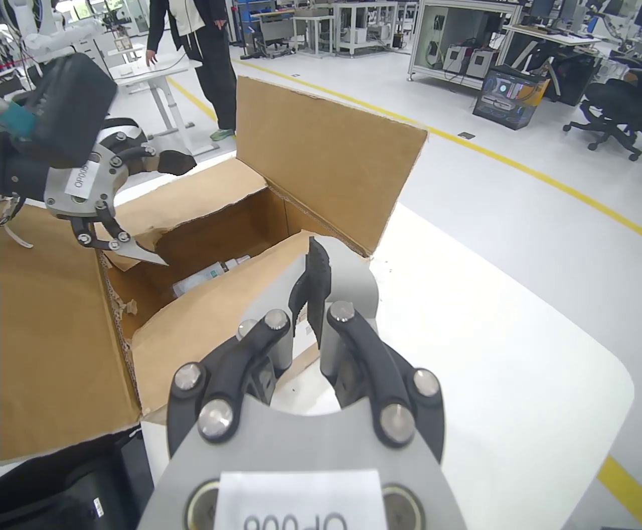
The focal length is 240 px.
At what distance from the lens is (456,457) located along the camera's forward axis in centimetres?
25.5

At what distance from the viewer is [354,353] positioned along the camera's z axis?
7.4 centimetres

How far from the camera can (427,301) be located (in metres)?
0.380

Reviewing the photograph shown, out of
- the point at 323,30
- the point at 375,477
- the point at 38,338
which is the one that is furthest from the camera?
the point at 323,30

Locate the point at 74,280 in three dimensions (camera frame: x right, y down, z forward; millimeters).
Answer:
(-222, 20, 222)

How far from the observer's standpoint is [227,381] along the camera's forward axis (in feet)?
0.208

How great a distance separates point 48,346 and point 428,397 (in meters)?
0.236

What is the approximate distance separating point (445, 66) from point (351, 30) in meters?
2.045

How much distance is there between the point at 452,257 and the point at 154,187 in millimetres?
706

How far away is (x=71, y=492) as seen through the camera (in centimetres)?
50.3

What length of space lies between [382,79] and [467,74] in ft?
3.347

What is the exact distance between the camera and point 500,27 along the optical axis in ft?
7.659

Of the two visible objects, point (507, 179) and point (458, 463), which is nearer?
point (458, 463)

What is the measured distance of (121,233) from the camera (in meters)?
0.222

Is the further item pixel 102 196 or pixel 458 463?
pixel 458 463

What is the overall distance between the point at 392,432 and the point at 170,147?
29.0 centimetres

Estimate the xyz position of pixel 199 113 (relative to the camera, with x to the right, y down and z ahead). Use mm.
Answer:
(-1211, -1620, 2640)

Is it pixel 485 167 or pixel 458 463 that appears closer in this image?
pixel 458 463

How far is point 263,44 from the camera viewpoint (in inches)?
160.21

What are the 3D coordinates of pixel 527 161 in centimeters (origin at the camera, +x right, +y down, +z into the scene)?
(162.9, -71.8, 163.4)

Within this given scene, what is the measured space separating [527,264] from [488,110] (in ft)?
5.916

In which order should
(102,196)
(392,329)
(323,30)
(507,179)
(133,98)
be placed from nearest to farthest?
(102,196) < (392,329) < (507,179) < (133,98) < (323,30)

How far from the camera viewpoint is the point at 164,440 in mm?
287
